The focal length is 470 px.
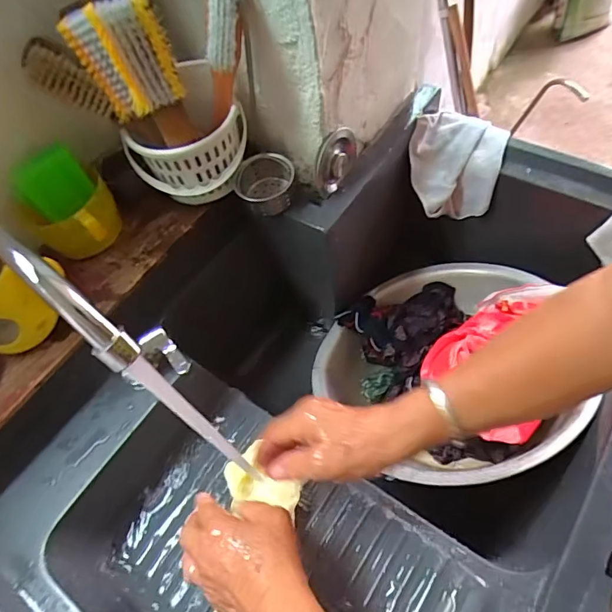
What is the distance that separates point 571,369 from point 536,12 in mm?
1984

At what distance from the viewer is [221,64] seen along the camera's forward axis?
18.05 inches

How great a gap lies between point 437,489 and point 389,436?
18.9 cm

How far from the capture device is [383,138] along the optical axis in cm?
61.4

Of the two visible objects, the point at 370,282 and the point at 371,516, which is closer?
the point at 371,516

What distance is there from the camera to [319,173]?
557 millimetres

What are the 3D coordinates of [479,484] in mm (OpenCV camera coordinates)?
(184, 189, 492)

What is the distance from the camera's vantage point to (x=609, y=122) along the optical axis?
1.615m

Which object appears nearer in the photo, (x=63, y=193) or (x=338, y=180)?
(x=63, y=193)

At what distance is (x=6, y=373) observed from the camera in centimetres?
47.8

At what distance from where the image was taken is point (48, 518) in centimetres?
46.3

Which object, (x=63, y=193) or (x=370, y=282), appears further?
(x=370, y=282)

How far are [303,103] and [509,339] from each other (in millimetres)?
332

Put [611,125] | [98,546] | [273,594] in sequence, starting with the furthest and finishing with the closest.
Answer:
[611,125], [98,546], [273,594]

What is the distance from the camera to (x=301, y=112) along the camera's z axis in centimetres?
52.3

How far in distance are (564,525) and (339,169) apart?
45.0 cm

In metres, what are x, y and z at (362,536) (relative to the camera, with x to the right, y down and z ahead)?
(0.057, 0.229, 0.464)

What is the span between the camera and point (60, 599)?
422 millimetres

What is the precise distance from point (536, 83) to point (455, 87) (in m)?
0.975

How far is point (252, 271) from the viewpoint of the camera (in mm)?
689

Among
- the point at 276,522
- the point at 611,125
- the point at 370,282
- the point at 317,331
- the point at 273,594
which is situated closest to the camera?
the point at 273,594

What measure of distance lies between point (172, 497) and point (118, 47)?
460 mm

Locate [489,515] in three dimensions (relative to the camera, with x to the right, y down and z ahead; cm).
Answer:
(19.1, 21.8, 48.4)
